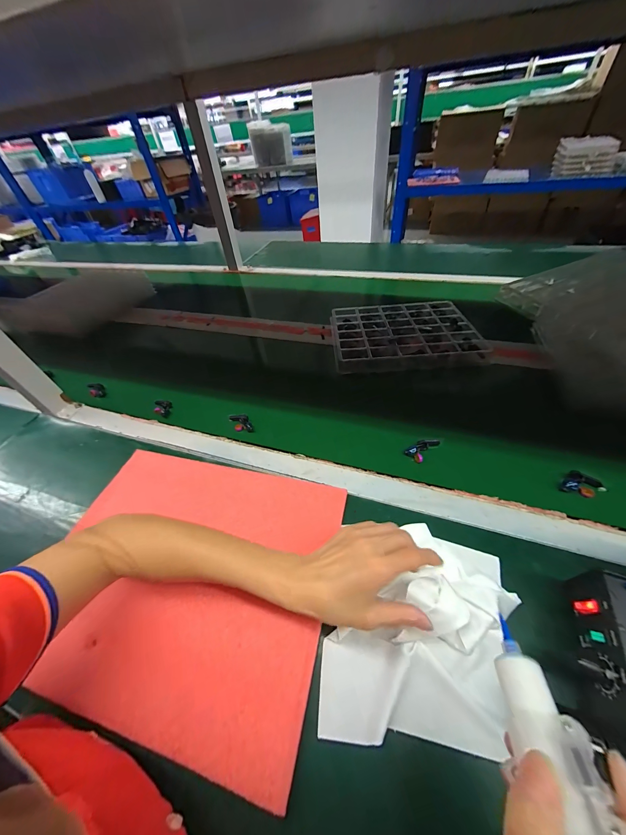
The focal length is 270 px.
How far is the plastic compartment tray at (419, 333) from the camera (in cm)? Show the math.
Edge pixels: (334, 353), (487, 341)
Real size ~ 33.0 cm
Size in pixels = sqrt((487 - 334)**2 + (353 - 341)**2) = 153 px
Distance = focal length * real size / size in pixels = 270 * 33.0 / 153 = 58.2 cm
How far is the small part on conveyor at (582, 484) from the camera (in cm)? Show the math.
Edge pixels: (560, 479), (606, 491)
Real size ~ 6.0 cm
Size in pixels = sqrt((606 - 560)**2 + (491 - 479)**2) = 48 px
Distance = focal length * real size / size in pixels = 270 * 6.0 / 48 = 33.8 cm
